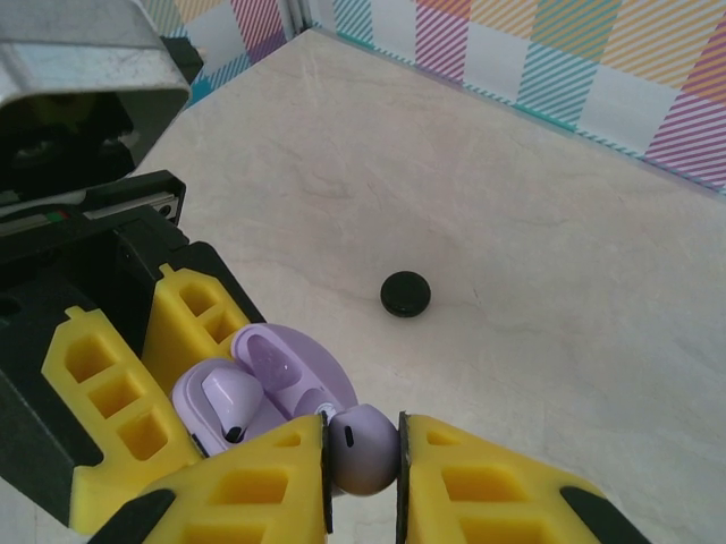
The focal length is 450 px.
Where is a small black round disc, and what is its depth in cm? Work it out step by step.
Position in the image: (405, 296)
Edge pixels: (380, 294), (430, 294)
Size in pixels = 430 − 380 = 50 px
Actual size ≈ 4.9 cm
Depth = focal length × actual size ÷ size in pixels = 450 × 4.9 ÷ 50 = 44.1 cm
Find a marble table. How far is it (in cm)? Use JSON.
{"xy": [546, 261], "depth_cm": 46.0}
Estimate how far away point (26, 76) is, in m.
0.072
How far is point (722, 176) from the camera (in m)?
0.489
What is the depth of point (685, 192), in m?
0.489
